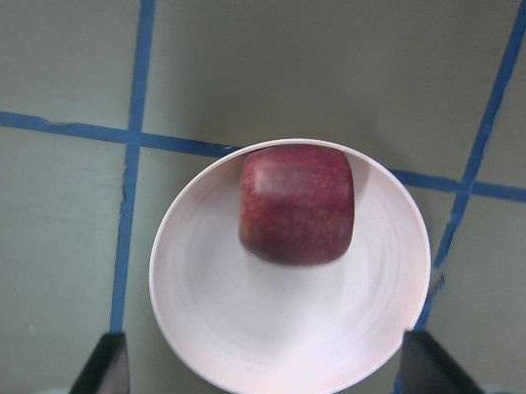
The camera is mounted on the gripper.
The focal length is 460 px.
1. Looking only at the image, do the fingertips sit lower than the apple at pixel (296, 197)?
yes
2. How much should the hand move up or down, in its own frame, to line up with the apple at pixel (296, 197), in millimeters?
38mm up
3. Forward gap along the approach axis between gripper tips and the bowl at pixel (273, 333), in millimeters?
192mm
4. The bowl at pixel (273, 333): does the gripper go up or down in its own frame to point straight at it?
down
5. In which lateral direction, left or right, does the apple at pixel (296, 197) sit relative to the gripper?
right
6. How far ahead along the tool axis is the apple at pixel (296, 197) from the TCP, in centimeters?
10.4cm
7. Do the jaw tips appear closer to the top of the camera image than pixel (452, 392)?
yes
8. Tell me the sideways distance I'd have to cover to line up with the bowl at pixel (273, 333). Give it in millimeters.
19mm to the right
